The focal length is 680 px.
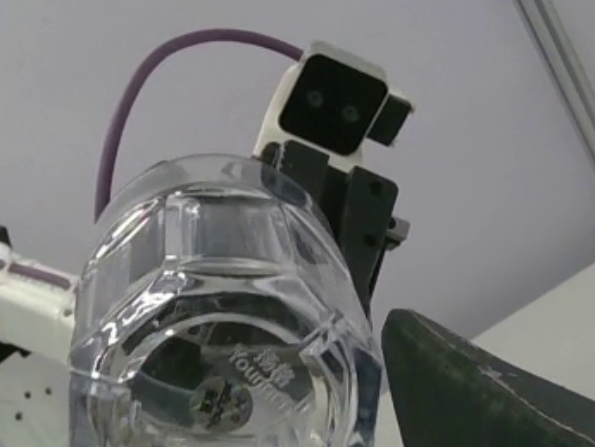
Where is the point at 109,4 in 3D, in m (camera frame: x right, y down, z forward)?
(-0.237, -0.277, 0.831)

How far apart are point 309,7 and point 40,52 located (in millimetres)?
354

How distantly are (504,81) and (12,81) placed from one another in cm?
66.2

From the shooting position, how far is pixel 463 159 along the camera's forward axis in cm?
98.1

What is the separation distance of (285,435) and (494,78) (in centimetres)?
91.7

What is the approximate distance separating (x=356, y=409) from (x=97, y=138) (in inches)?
30.51

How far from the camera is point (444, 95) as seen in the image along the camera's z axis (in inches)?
37.92

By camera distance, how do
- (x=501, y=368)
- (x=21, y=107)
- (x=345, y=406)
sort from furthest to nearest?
1. (x=21, y=107)
2. (x=345, y=406)
3. (x=501, y=368)

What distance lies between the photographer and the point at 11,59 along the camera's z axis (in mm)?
808

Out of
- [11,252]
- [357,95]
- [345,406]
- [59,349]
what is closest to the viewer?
[345,406]

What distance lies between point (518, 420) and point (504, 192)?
948 millimetres

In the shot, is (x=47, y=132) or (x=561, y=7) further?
(x=561, y=7)

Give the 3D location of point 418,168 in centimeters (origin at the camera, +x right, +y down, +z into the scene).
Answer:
(16.3, -7.6, 96.6)

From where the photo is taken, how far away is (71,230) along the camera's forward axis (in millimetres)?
850

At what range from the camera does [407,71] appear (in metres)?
0.943

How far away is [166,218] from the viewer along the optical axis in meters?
0.156

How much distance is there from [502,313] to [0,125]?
740 millimetres

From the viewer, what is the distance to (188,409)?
13.3 cm

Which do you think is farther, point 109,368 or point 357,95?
point 357,95

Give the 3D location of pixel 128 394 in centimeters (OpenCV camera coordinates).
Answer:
(-3.3, 3.4, 13.0)

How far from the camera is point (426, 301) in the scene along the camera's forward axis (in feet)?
3.249

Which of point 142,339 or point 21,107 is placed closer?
point 142,339

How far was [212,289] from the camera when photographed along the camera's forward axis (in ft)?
0.419
